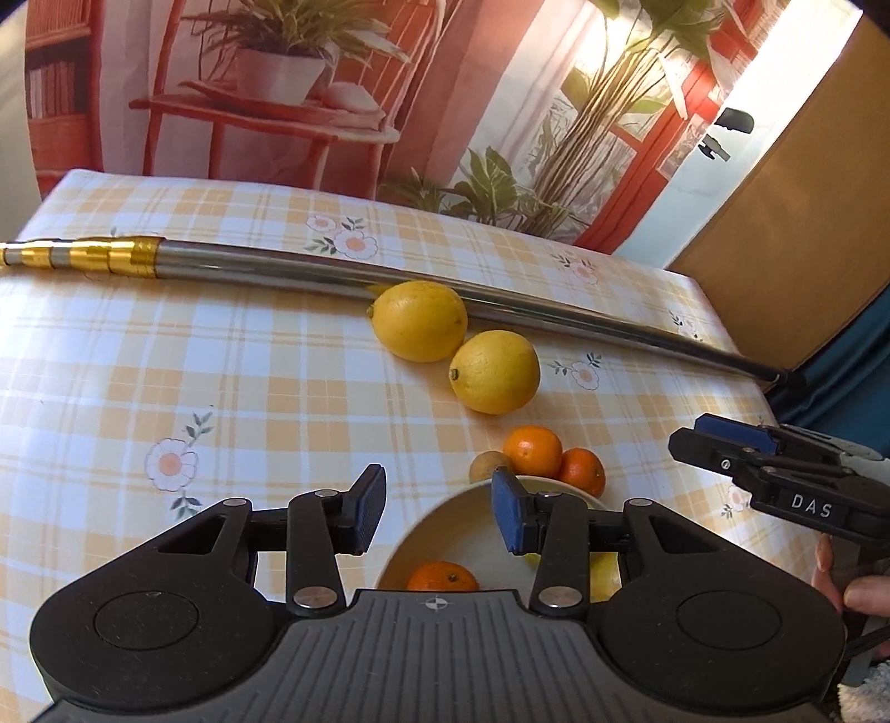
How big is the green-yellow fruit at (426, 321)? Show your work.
Physical size ≈ 6.1 cm
Endpoints: (371, 321), (467, 321)
Apparent size = 467 − 371 = 96 px
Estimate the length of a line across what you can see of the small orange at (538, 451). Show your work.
Physical size ≈ 3.7 cm
Endpoints: (503, 447), (561, 454)
Apparent size = √((561 − 503)² + (454 − 447)²) = 58 px
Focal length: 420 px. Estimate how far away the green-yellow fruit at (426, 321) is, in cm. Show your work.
Depth = focal length × physical size ÷ apparent size = 420 × 6.1 ÷ 96 = 26.7 cm
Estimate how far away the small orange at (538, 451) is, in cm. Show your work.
Depth = focal length × physical size ÷ apparent size = 420 × 3.7 ÷ 58 = 26.8 cm
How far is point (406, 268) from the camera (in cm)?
34.7
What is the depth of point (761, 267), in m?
0.53
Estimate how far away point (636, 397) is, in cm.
36.5
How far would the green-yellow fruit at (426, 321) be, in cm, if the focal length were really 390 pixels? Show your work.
Depth = focal length × physical size ÷ apparent size = 390 × 6.1 ÷ 96 = 24.8 cm
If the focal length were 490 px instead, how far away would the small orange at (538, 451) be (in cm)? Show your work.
Depth = focal length × physical size ÷ apparent size = 490 × 3.7 ÷ 58 = 31.3 cm
